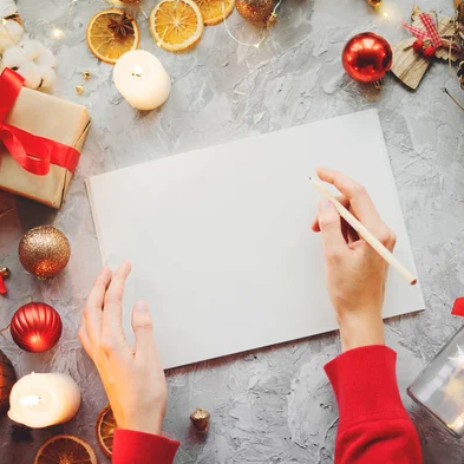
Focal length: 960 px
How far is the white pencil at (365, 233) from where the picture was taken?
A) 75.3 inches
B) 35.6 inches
B) 35.6 inches
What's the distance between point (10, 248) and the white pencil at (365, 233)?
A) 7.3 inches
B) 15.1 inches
B) 15.1 inches
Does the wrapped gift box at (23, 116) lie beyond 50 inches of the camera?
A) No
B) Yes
A) No
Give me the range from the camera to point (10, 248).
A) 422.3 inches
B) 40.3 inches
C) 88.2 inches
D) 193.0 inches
B) 40.3 inches
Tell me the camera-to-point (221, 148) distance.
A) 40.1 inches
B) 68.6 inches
A) 40.1 inches
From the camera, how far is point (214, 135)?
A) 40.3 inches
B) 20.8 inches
A) 40.3 inches
